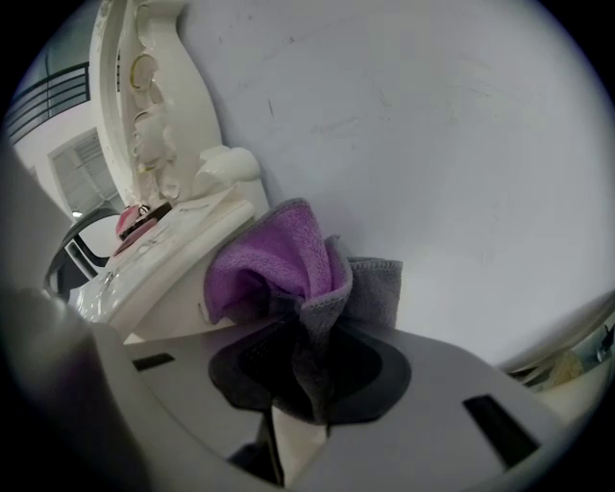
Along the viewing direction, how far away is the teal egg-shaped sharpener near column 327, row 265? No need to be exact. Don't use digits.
can't see any teal egg-shaped sharpener
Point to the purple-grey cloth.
column 280, row 264
